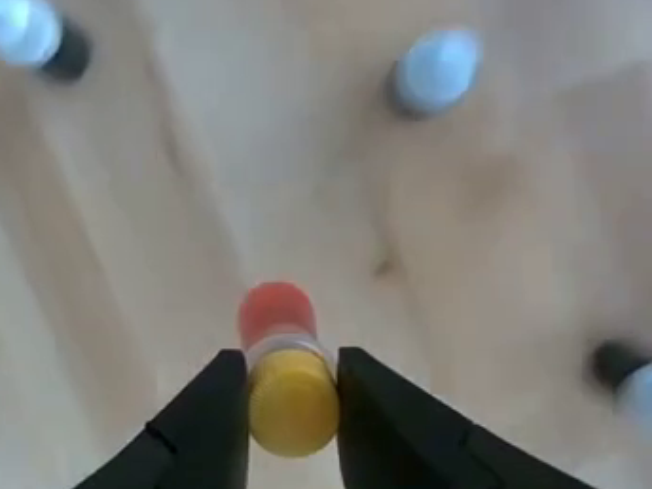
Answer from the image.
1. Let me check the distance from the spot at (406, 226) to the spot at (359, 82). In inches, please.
About 1.8 inches
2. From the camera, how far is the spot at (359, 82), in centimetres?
About 19.3 centimetres
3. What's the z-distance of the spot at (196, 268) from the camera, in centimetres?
About 19.5 centimetres
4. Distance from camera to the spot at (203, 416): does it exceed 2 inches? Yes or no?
Yes
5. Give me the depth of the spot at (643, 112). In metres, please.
About 0.196 metres
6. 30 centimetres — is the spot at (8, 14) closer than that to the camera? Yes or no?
Yes
